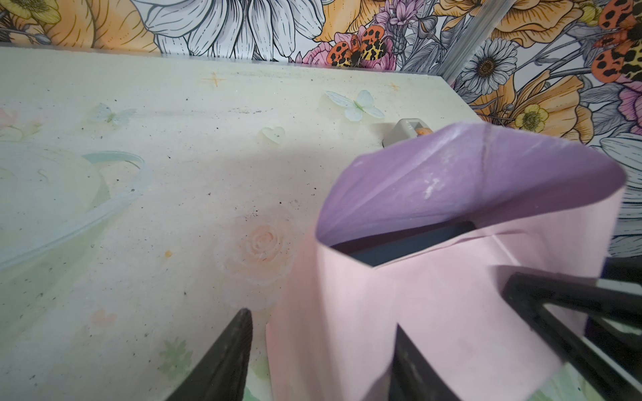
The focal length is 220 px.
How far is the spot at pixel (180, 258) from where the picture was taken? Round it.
~21 centimeters
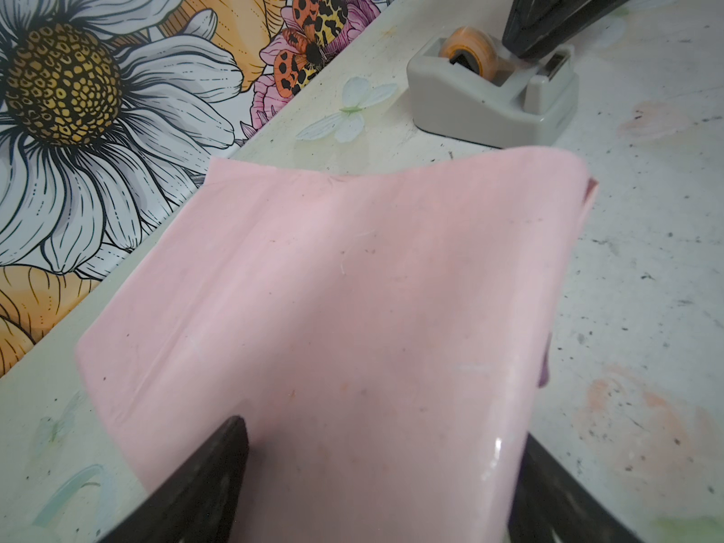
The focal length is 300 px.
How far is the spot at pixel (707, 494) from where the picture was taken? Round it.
~11 centimeters
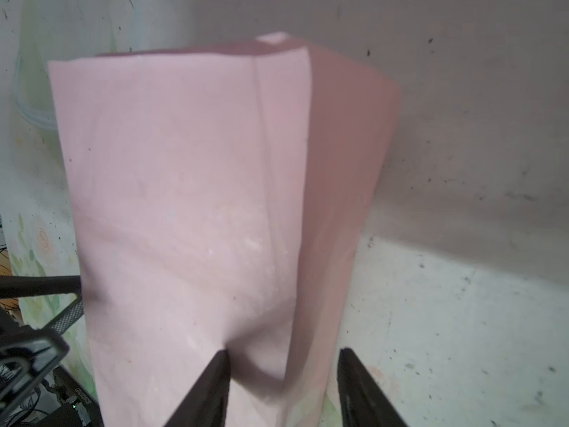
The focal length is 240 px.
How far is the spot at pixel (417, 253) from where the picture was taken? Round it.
~12 centimeters
